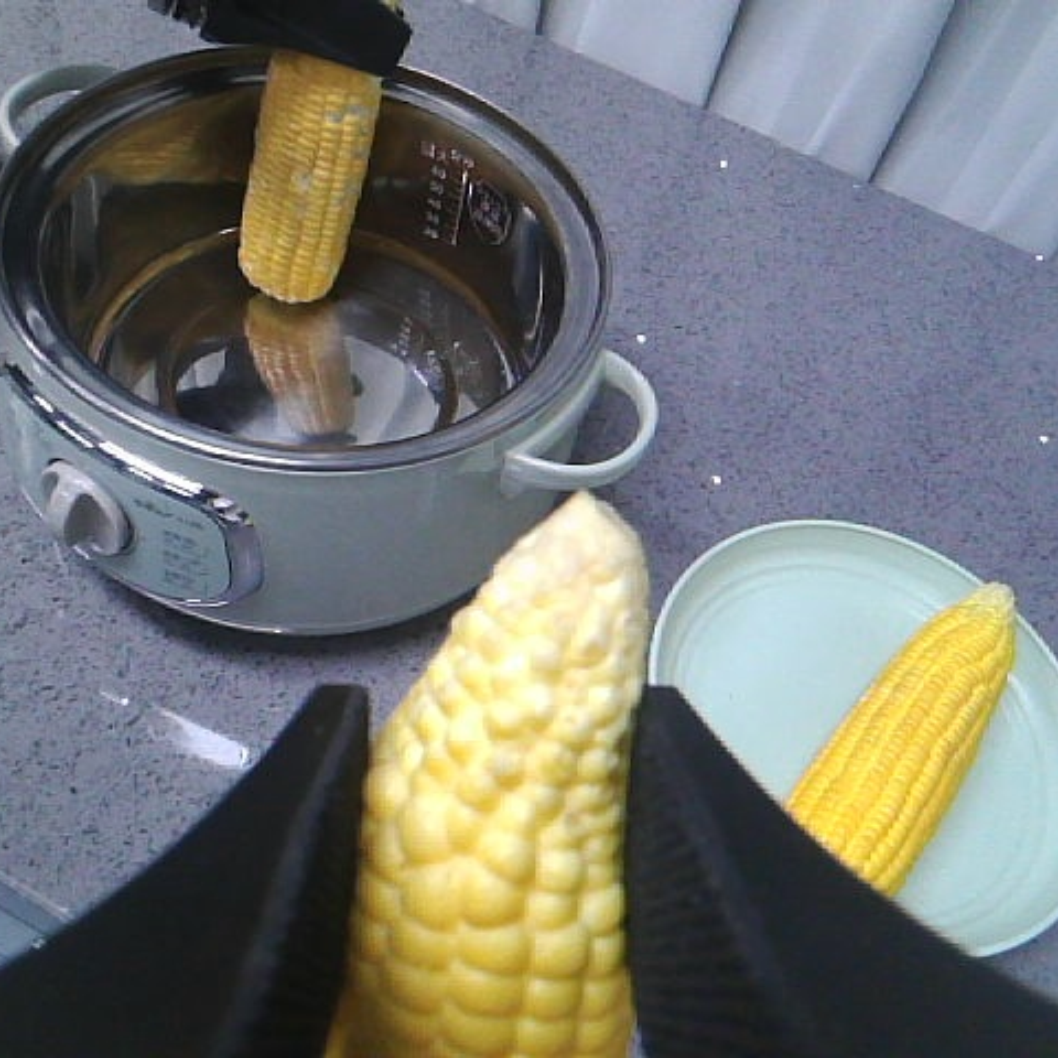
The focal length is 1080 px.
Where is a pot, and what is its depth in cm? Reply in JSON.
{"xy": [267, 486], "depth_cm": 36.9}
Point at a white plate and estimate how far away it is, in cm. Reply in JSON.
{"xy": [781, 622], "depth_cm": 50.7}
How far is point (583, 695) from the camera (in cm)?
10.7
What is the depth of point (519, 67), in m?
0.753
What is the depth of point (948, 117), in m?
0.703
